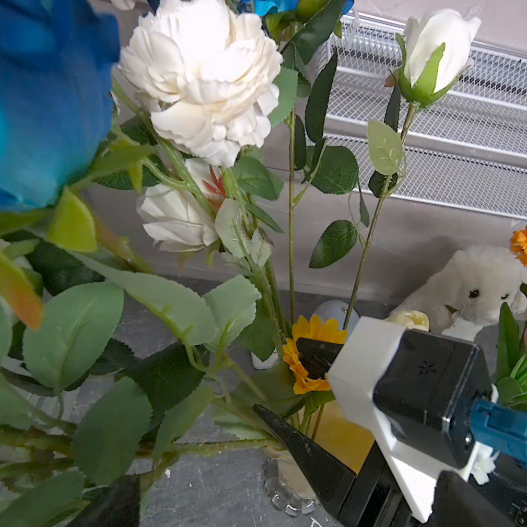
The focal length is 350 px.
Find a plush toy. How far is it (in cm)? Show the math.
Position in the image: (470, 288)
Edge pixels: (436, 272), (486, 326)
Apparent size = √((486 - 436)² + (326 - 272)²) = 74 px
Real size ≈ 10.7 cm
Distance = focal length × real size / apparent size = 350 × 10.7 / 74 = 50.6 cm
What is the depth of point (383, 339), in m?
0.128
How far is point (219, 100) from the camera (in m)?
0.157
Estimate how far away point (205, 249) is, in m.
0.229
